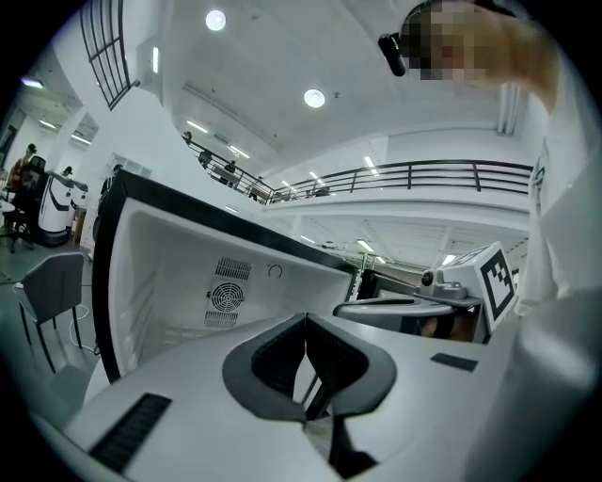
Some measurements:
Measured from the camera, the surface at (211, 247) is 30.0 centimeters away.
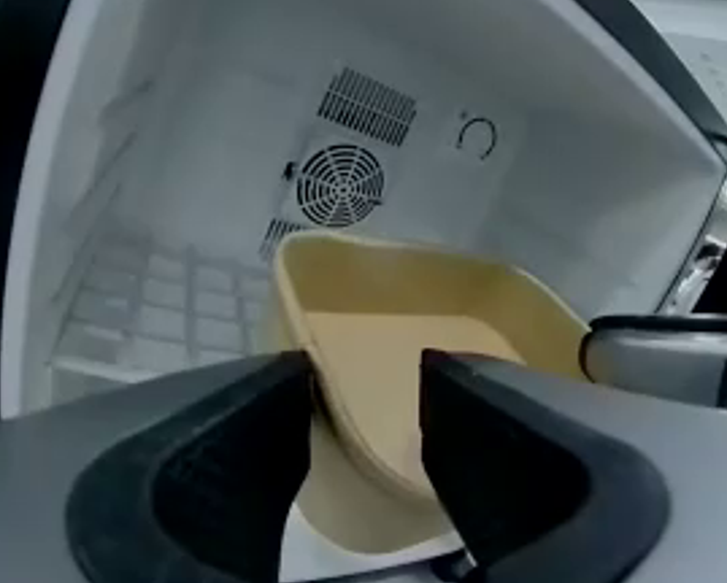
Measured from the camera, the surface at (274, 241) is 37.3 centimeters away.
